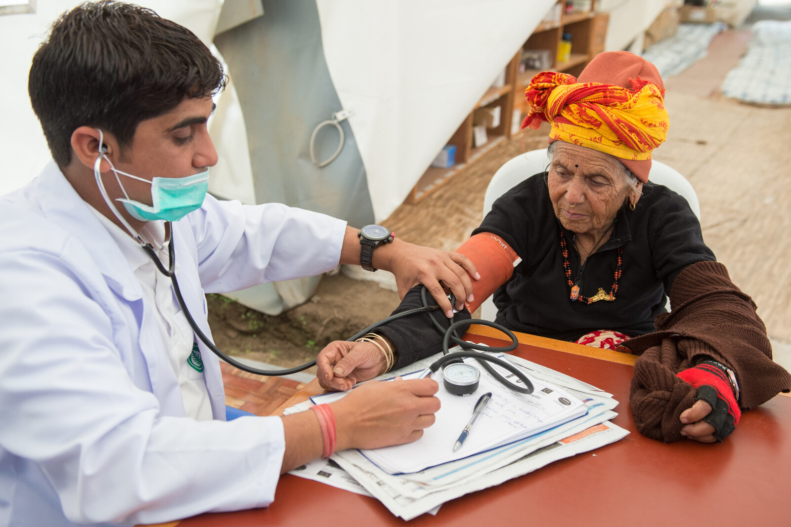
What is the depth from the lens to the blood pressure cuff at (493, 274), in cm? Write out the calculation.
Opposite edges: (509, 245), (393, 368)
Actual size across the view ≈ 36.1 cm
Size in the image = √((509 - 393)² + (368 - 245)²) = 169 px
Focal length ≈ 570 px
Depth = focal length · actual size / size in the image = 570 · 36.1 / 169 = 121.8 cm
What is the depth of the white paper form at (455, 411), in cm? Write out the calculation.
Opposite edges: (361, 452), (563, 389)
Actual size across the view ≈ 32.8 cm
Size in the image = √((563 - 361)² + (452 - 389)²) = 212 px
Depth = focal length · actual size / size in the image = 570 · 32.8 / 212 = 88.2 cm
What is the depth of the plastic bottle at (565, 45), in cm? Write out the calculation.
Opposite edges: (567, 33), (562, 62)
Actual size across the view ≈ 28.9 cm
Size in the image = √((567 - 562)² + (62 - 33)²) = 29 px
Depth = focal length · actual size / size in the image = 570 · 28.9 / 29 = 568.0 cm
